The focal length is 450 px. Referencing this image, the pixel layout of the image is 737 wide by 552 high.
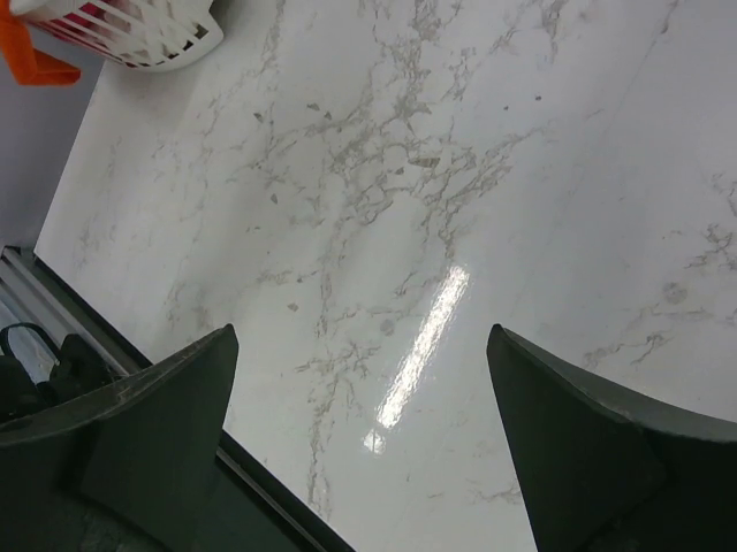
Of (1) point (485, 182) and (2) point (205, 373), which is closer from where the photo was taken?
(2) point (205, 373)

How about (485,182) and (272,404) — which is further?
(272,404)

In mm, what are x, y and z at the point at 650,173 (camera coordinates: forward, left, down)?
(285, -181, -67)

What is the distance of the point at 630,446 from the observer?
0.232 feet

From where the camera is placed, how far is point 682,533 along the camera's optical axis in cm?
6.3

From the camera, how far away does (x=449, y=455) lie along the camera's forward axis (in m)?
0.327

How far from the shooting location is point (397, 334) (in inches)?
13.94

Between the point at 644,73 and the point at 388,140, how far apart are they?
184 mm

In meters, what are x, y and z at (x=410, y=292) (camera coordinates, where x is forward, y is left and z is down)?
(0.352, -0.034, 0.012)

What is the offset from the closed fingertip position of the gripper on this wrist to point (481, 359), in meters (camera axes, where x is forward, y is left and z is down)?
(0.174, -0.085, 0.038)

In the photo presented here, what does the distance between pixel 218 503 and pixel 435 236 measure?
317 mm

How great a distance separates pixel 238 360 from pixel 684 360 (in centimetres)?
35.0

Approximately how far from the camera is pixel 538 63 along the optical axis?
324 millimetres

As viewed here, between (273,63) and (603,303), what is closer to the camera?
(603,303)

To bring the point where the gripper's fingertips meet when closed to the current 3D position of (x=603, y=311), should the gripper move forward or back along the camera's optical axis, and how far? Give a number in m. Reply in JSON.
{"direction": "forward", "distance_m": 0.141}

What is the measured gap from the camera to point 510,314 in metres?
0.316

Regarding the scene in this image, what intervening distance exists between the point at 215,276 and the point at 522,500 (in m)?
0.331

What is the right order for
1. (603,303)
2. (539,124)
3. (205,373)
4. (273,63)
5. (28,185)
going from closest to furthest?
1. (205,373)
2. (603,303)
3. (539,124)
4. (273,63)
5. (28,185)

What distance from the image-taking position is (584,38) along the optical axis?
12.23 inches

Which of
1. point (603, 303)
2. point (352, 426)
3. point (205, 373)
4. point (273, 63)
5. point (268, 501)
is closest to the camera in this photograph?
point (205, 373)

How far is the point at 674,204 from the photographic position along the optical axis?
0.911 feet

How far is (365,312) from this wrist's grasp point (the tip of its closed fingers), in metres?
0.220

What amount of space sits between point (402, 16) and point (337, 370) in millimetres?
304

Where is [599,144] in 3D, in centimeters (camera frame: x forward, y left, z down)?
(30.0, -15.7, -8.9)

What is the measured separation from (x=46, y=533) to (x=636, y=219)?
12.63 inches

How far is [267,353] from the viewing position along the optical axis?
410mm

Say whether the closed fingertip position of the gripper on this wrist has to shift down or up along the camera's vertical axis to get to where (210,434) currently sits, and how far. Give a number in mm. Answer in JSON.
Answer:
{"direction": "down", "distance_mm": 23}
